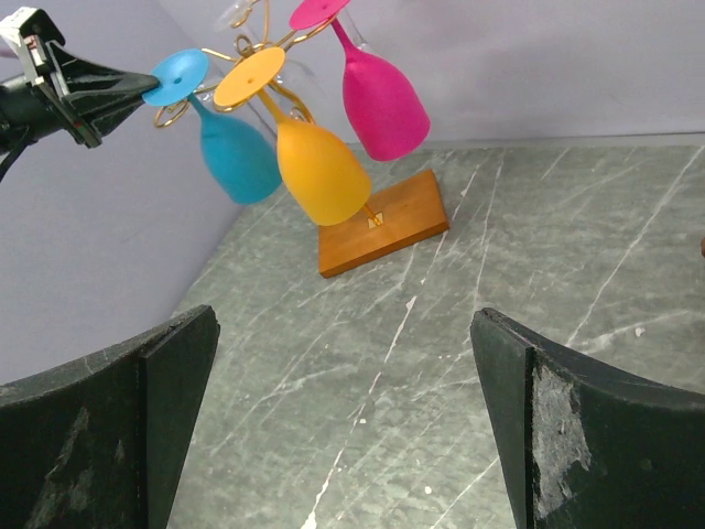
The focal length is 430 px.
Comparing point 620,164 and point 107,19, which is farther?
point 107,19

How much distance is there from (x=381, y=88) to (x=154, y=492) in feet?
1.355

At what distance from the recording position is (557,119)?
1.988ft

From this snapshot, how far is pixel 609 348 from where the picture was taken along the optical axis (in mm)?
433

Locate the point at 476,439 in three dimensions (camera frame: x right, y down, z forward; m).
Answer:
(0.120, 0.185, 0.448)

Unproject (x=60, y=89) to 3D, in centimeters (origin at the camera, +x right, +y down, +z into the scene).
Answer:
(-27.8, -15.9, 39.6)

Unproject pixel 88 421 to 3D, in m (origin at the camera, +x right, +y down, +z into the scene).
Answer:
(-0.048, 0.028, 0.076)

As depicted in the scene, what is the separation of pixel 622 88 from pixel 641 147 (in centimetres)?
7.7

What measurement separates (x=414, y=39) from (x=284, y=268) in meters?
0.417

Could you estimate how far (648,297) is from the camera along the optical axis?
44.2cm

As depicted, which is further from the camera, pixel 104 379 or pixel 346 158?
pixel 346 158

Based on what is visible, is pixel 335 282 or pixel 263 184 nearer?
pixel 263 184

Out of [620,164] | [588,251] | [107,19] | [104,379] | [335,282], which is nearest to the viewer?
[104,379]

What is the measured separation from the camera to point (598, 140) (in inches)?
22.89

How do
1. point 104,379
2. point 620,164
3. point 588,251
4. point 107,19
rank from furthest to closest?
point 107,19
point 620,164
point 588,251
point 104,379

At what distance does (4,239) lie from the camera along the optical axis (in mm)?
662

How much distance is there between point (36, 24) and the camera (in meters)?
0.449

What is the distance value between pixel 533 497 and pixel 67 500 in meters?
0.096

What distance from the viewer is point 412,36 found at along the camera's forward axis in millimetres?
611

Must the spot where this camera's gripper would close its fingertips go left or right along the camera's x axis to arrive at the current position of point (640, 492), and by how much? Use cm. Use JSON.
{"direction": "right", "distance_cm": 4.7}

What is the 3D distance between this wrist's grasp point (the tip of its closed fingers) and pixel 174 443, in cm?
6.6

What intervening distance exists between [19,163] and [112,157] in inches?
5.32

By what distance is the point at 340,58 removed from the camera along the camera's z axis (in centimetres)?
70.3

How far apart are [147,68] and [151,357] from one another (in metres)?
0.847

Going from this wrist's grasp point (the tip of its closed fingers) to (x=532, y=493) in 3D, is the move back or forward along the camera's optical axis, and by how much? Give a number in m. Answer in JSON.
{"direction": "back", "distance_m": 0.048}

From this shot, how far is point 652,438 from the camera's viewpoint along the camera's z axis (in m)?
0.062

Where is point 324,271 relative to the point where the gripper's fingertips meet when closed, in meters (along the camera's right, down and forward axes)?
(-0.054, -0.001, 0.530)
